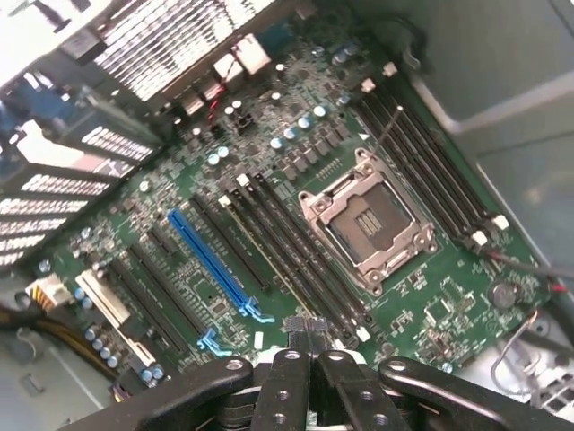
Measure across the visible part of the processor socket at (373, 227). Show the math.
Physical span ≈ 8.4 cm
Edge pixels: (336, 181), (403, 264)
Span in pixels = √((403 - 336)² + (264 - 181)²) = 107 px
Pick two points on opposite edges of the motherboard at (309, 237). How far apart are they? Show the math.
Physical span ≈ 31.4 cm
Edge pixels: (130, 367), (448, 138)
Span in pixels = √((448 - 130)² + (367 - 138)²) = 392 px
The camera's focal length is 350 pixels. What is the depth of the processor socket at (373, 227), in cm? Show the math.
Depth = focal length · physical span / span in pixels = 350 · 8.4 / 107 = 27.5 cm
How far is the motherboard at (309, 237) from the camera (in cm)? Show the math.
Depth = focal length · physical span / span in pixels = 350 · 31.4 / 392 = 28.0 cm
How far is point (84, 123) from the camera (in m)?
0.17
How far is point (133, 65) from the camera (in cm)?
19.3
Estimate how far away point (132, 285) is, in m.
0.27
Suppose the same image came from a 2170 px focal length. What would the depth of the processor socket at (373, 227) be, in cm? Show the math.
Depth = focal length · physical span / span in pixels = 2170 · 8.4 / 107 = 170.4 cm
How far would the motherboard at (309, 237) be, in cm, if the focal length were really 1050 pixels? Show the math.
Depth = focal length · physical span / span in pixels = 1050 · 31.4 / 392 = 84.1 cm
